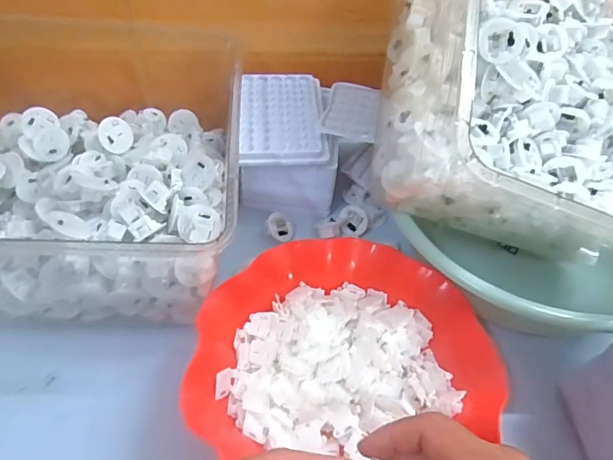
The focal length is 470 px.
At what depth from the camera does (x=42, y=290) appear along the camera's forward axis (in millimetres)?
369

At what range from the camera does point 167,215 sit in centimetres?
38.9

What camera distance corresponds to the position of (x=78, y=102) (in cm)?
54.4

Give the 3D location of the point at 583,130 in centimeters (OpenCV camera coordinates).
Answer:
(23.6, -8.5, 40.1)

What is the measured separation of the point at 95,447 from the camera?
0.35 metres

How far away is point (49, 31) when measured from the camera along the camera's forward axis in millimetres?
520

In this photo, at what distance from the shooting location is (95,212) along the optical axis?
39.3cm

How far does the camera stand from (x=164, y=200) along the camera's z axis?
37.8cm

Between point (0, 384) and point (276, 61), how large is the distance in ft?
1.35

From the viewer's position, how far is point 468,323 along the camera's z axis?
0.38 m

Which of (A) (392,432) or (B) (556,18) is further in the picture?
(B) (556,18)

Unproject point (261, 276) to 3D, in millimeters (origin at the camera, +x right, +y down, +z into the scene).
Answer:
(-38, 40, 402)

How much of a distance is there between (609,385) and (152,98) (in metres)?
0.53

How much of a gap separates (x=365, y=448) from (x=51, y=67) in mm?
552

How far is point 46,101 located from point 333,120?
37.4 cm

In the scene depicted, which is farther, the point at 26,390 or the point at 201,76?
the point at 201,76

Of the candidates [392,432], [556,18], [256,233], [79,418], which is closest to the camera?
[392,432]

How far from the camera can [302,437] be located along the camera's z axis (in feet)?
1.16

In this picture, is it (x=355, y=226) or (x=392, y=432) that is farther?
(x=355, y=226)

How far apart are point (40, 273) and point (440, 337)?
325mm

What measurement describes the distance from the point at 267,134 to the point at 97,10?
9.23 inches

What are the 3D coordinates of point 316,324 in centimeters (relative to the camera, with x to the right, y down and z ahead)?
(0.8, 7.8, 38.7)

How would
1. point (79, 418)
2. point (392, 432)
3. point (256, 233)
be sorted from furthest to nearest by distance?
point (256, 233), point (79, 418), point (392, 432)
